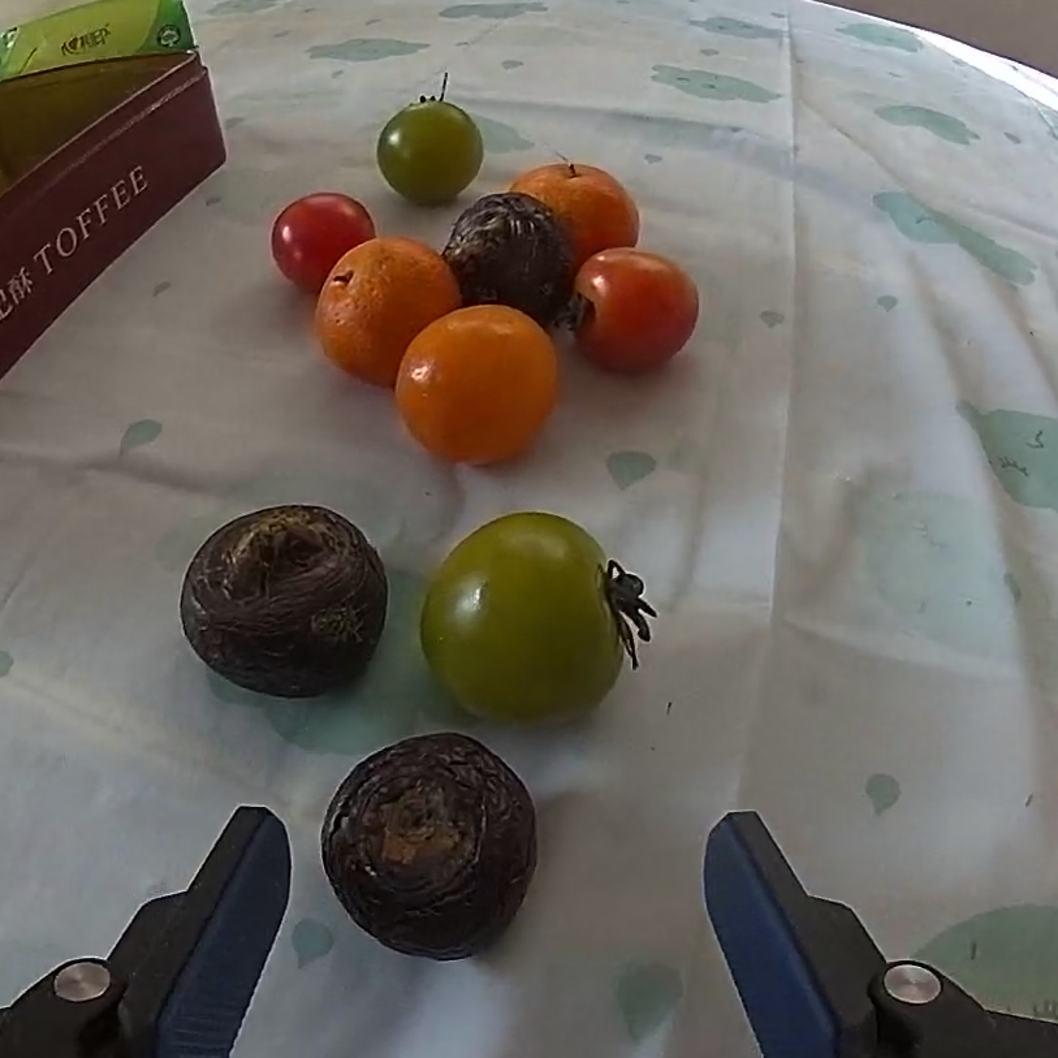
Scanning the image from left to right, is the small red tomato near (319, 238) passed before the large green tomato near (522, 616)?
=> yes
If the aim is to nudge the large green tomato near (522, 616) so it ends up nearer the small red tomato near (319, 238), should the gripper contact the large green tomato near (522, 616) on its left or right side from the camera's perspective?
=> right
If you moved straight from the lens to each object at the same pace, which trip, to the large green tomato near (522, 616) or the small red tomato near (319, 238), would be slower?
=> the small red tomato
